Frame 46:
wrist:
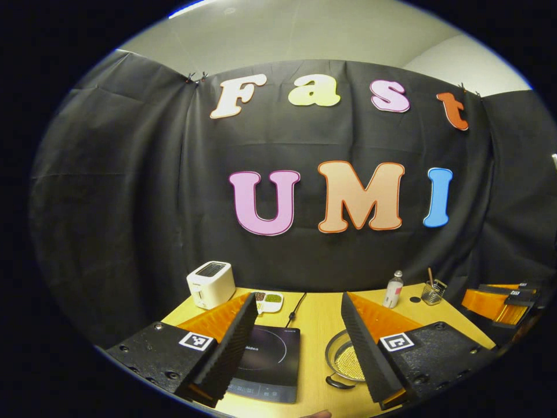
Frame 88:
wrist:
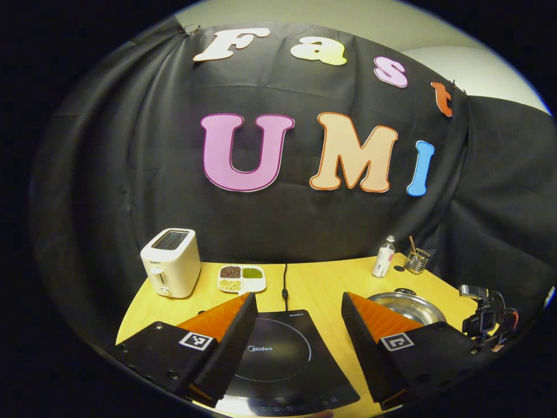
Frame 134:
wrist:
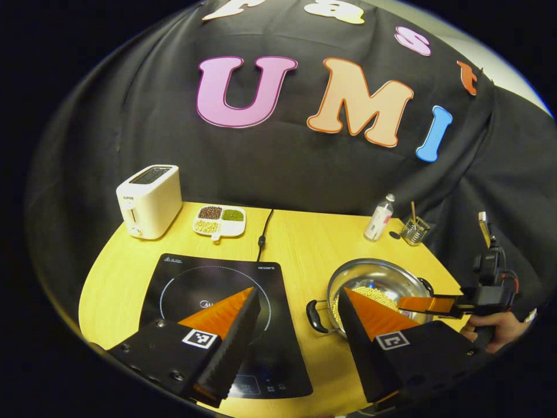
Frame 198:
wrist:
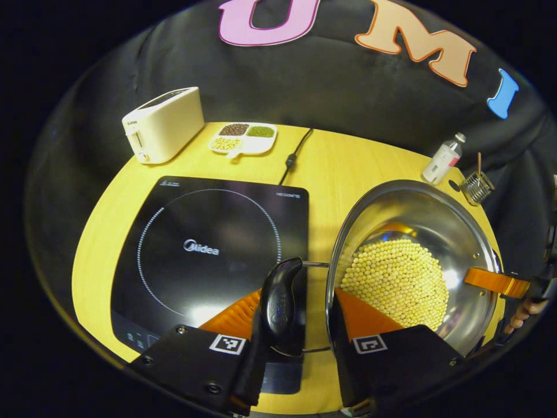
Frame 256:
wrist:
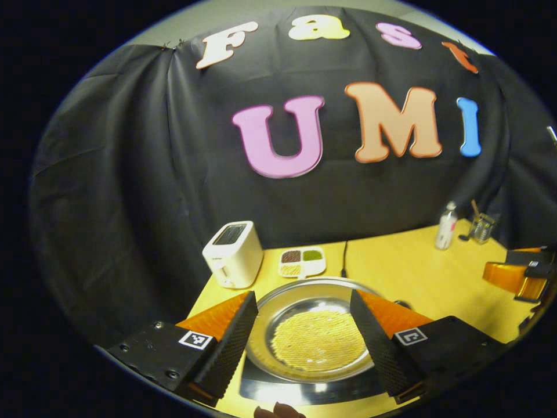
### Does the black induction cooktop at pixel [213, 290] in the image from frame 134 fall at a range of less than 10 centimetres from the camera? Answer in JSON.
{"answer": false}

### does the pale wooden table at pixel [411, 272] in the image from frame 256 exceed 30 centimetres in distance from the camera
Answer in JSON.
{"answer": true}

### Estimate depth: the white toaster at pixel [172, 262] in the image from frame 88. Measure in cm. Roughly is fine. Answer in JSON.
{"answer_cm": 39}

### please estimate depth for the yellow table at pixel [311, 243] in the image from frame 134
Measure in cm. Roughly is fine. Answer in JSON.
{"answer_cm": 52}

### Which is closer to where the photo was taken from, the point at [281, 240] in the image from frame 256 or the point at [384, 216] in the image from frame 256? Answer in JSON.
{"answer": "point at [384, 216] in the image from frame 256"}

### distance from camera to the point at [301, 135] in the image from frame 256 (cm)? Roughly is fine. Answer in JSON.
{"answer_cm": 52}

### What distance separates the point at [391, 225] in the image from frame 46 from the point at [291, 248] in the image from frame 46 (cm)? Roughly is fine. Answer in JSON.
{"answer_cm": 41}

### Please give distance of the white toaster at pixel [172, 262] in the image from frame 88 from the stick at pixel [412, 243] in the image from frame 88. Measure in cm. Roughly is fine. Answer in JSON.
{"answer_cm": 86}

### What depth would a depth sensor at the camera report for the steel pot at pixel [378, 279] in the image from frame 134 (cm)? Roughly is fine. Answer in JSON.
{"answer_cm": 37}

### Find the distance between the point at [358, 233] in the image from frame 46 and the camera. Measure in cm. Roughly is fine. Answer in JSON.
{"answer_cm": 65}

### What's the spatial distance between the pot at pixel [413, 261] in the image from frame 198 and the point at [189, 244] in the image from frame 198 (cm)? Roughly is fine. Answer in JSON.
{"answer_cm": 27}

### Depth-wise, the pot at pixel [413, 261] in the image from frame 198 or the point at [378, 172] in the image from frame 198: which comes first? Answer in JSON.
{"answer": "pot at pixel [413, 261] in the image from frame 198"}

